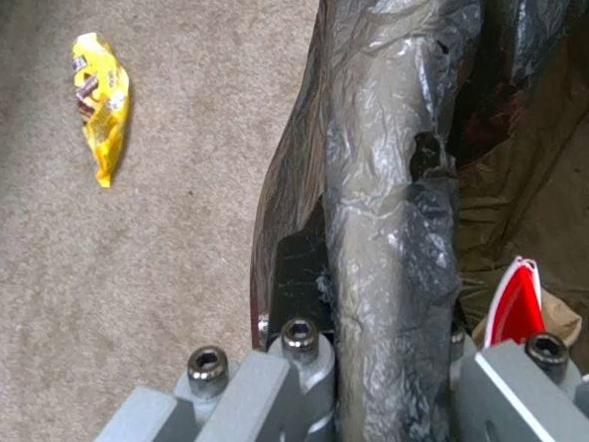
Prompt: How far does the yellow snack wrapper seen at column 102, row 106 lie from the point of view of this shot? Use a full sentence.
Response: The yellow snack wrapper seen at column 102, row 106 sits 0.636 metres from the camera.

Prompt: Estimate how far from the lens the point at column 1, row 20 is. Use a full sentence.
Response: The camera sees the point at column 1, row 20 at a depth of 0.774 metres.

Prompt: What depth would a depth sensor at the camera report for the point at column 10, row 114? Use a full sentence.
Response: The distance from the camera to the point at column 10, row 114 is 0.681 metres.

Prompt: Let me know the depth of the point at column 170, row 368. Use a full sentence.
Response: The image puts the point at column 170, row 368 at a depth of 0.508 metres.

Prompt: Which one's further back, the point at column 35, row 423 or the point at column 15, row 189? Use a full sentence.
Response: In terms of distance to the camera, between the point at column 35, row 423 and the point at column 15, row 189 the larger belongs to the point at column 15, row 189.

